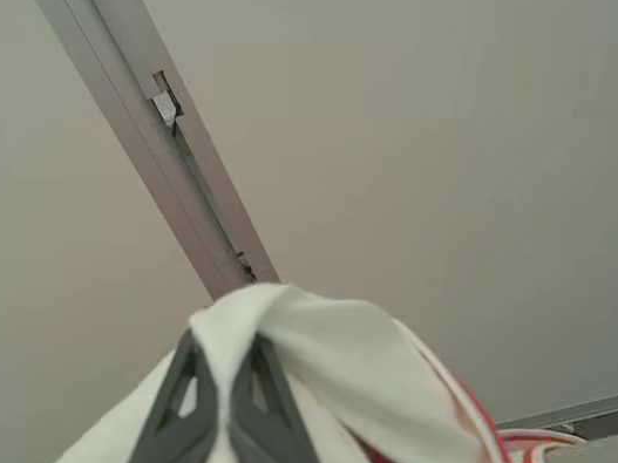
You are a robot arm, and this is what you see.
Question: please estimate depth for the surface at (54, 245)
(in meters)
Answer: I'd estimate 0.461 m.

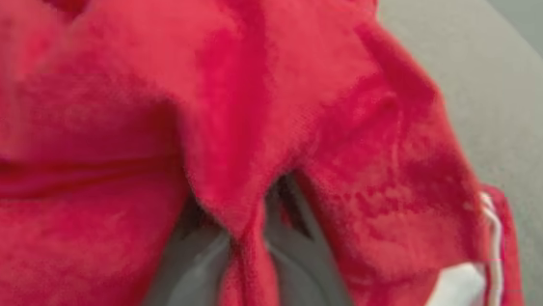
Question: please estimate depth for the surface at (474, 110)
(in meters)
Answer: I'd estimate 0.356 m.

